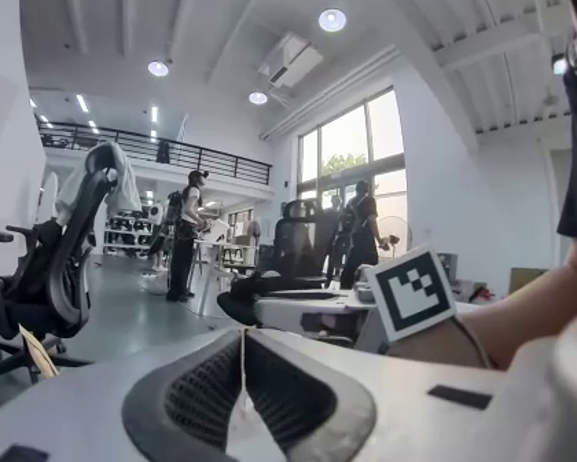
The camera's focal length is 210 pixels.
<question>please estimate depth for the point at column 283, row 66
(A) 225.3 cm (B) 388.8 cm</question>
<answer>B</answer>
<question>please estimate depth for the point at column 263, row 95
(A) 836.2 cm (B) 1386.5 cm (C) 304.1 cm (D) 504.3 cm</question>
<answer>D</answer>
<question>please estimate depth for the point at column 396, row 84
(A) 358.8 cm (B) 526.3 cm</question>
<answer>A</answer>
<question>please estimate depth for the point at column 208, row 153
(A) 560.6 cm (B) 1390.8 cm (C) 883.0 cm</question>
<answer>A</answer>
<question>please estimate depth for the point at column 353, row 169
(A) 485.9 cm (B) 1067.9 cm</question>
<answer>A</answer>
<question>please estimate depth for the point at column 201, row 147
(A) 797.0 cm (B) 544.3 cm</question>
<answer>B</answer>
